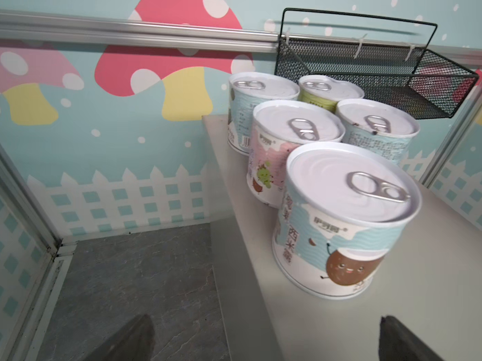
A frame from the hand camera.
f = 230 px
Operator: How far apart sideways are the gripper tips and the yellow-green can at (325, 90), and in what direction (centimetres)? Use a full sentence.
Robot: For the fingers to line up with the yellow-green can at (325, 90), the hand should shift 7.1 cm to the right.
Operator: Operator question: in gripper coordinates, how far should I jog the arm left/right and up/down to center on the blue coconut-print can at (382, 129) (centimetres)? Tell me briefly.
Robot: Move 10.3 cm to the right and 4.9 cm up.
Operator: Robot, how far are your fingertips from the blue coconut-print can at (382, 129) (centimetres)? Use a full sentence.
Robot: The distance separating the blue coconut-print can at (382, 129) from the fingertips is 17.9 cm.
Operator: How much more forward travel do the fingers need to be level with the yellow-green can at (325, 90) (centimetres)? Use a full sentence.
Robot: For the fingertips to be even with the yellow-green can at (325, 90), the arm must advance 21.9 cm.
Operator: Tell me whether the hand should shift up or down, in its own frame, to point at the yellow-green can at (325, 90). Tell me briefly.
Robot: It's up in the gripper's frame.
